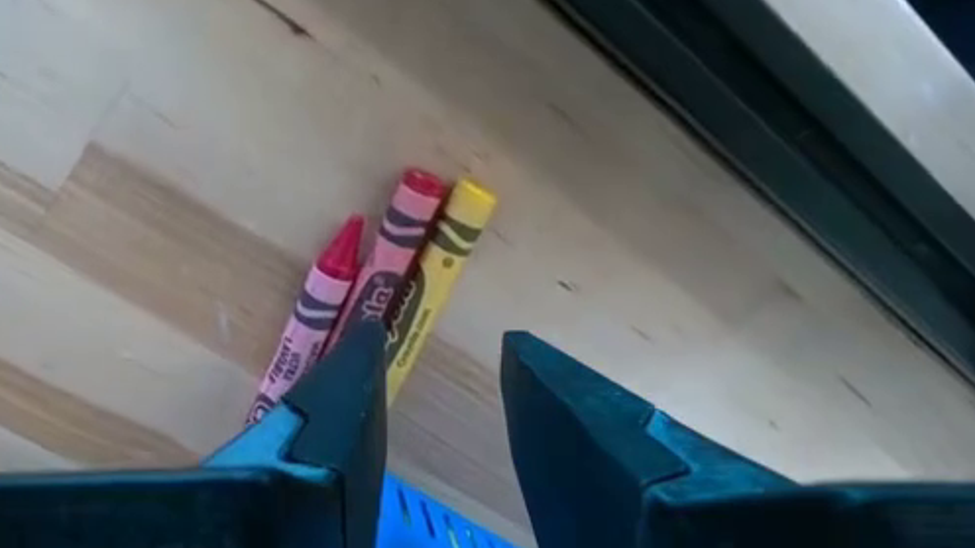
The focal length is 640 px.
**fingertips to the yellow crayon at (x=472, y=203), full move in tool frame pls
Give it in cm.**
right: 0.4 cm; up: 2.0 cm; forward: 2.3 cm

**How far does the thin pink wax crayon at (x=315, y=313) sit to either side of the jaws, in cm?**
left: 2.7 cm

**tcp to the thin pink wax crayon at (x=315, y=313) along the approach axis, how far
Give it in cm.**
2.0 cm

